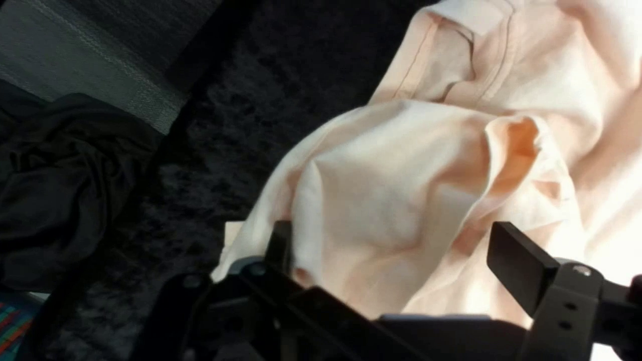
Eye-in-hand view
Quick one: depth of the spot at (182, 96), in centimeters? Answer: About 107.6 centimeters.
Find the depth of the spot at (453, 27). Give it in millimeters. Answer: I'd say 180 millimeters.
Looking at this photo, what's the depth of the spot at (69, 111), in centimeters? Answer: Somewhere near 101.4 centimeters.
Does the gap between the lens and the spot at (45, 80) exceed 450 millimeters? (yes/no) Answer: Yes
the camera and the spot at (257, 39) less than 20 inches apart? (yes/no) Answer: Yes
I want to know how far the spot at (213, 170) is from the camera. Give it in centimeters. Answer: Approximately 19.5 centimeters.
